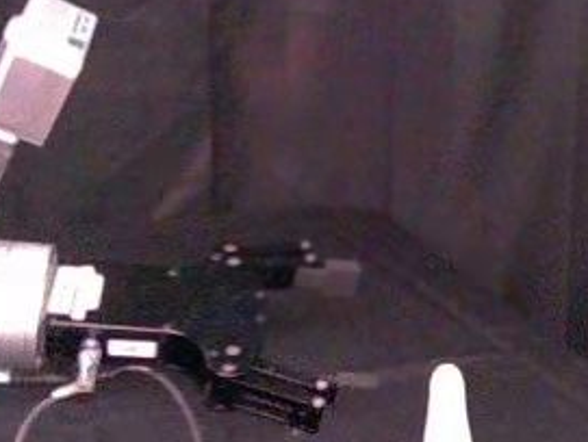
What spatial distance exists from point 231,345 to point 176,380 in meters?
0.190

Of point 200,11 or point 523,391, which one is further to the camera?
point 200,11

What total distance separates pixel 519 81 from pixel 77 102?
44.7 centimetres

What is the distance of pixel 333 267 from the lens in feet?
1.504

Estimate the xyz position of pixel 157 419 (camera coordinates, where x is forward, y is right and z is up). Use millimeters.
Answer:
(545, -83, -122)

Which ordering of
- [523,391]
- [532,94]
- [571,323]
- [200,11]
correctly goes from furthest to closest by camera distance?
[571,323]
[532,94]
[200,11]
[523,391]

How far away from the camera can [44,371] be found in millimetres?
414

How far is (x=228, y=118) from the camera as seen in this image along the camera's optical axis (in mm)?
877

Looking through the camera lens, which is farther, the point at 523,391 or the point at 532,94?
the point at 532,94

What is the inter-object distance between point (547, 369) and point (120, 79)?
0.475m

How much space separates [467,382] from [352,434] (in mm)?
106

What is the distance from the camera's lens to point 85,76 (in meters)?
0.817

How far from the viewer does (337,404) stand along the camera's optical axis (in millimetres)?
560

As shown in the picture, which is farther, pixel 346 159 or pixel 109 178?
pixel 346 159

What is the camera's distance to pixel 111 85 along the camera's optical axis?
2.709 feet

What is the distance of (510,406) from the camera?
56.1 cm

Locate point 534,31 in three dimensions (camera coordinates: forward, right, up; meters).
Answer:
(0.865, 0.251, 0.199)

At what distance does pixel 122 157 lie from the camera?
85.8 centimetres

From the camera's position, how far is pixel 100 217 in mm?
878

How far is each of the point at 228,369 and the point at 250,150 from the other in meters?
0.525

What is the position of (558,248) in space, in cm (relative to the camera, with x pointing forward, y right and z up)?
(93.5, 29.7, -3.1)

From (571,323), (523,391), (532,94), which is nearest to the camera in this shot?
(523,391)

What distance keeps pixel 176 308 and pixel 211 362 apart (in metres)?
0.037
